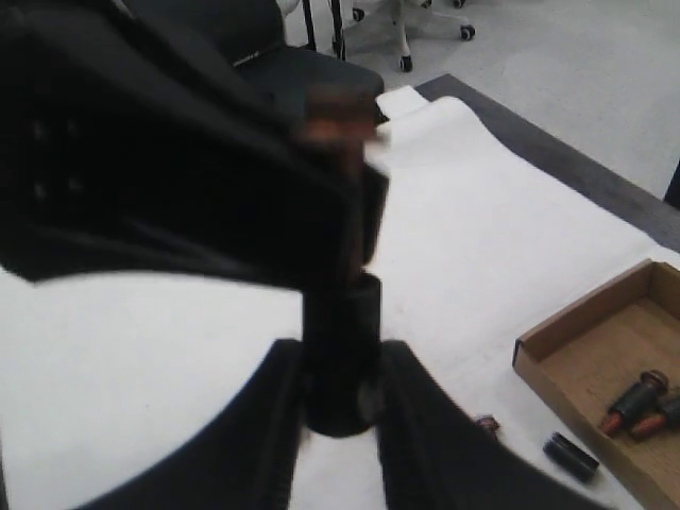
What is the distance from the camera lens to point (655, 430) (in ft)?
1.229

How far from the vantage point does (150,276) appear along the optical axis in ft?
1.804

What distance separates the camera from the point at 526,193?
575mm

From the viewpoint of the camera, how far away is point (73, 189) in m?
0.114

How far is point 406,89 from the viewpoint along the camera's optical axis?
29.46 inches

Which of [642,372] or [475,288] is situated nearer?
[642,372]

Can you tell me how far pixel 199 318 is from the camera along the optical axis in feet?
1.651

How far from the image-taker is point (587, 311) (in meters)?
0.430

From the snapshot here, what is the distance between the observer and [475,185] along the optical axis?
59.4cm

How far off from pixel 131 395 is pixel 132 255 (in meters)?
0.393

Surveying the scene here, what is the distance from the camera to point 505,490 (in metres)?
0.064

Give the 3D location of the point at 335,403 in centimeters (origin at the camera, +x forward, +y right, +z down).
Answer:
(11.0, -0.1, 3.6)

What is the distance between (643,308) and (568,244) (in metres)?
0.090

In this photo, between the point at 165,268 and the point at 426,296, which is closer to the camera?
the point at 165,268

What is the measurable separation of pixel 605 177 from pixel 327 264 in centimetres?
56.6

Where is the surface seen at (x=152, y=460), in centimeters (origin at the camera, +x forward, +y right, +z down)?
(40.8, -14.6, 17.7)

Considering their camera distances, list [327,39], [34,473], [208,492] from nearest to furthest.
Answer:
[208,492]
[34,473]
[327,39]

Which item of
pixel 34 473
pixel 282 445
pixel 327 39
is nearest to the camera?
pixel 282 445

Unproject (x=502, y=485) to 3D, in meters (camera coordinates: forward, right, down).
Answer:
(0.066, 0.020, 0.032)

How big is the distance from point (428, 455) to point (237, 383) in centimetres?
40.0

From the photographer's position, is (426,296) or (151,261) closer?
(151,261)

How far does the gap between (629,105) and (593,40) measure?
51.4cm

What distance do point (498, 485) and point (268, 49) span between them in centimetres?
162.5
